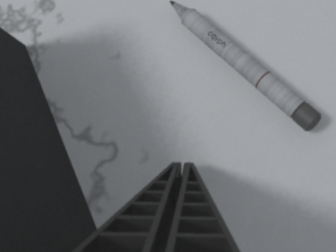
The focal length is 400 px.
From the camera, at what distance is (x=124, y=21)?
194 mm

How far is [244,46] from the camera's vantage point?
0.563 ft

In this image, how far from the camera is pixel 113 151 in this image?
0.177 meters

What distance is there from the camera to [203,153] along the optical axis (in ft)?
0.541

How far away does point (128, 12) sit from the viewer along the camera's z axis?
19.5cm

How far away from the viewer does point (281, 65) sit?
6.46 inches

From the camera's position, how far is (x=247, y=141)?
160mm

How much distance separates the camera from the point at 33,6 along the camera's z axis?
0.213 metres
